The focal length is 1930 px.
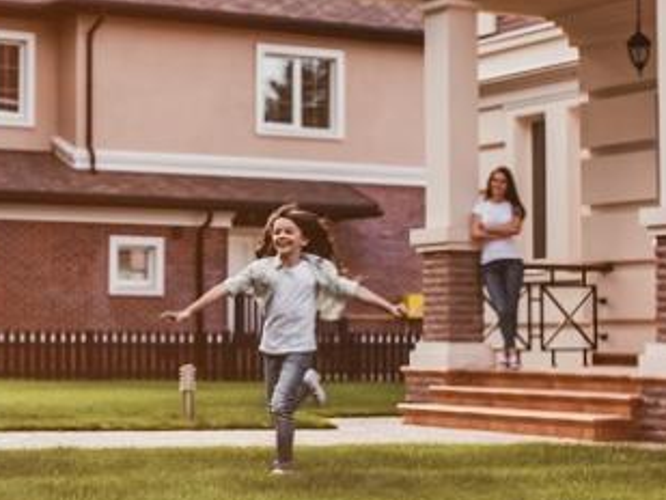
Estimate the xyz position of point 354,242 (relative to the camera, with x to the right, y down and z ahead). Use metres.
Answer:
(0.40, -0.14, 35.62)

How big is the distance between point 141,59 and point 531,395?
18.5 m

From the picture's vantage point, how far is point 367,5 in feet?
120

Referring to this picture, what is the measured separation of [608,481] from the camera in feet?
37.8

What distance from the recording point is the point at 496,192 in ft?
56.7

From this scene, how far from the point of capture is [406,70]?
36649 millimetres

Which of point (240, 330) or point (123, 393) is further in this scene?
point (240, 330)

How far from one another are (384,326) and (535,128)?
12432 millimetres

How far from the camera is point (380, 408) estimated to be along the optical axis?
20170mm

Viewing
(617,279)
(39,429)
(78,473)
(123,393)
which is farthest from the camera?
(123,393)

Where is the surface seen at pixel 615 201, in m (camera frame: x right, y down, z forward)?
(2.80, -0.48, 19.30)

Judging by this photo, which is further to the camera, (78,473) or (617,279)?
(617,279)

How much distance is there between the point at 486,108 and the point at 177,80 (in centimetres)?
1253

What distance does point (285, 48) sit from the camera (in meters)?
35.2

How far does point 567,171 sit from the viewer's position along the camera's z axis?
21458 mm

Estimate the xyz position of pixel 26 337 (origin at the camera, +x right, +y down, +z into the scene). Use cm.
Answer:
(-444, 127, 2780)

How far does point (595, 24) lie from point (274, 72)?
1632cm

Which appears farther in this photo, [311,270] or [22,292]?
[22,292]

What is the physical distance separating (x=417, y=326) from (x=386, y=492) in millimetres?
22266

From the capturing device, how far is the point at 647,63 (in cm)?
1875

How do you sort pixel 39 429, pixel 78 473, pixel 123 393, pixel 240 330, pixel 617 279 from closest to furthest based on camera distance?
pixel 78 473
pixel 39 429
pixel 617 279
pixel 123 393
pixel 240 330

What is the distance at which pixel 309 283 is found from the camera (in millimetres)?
11712

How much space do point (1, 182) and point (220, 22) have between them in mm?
5501
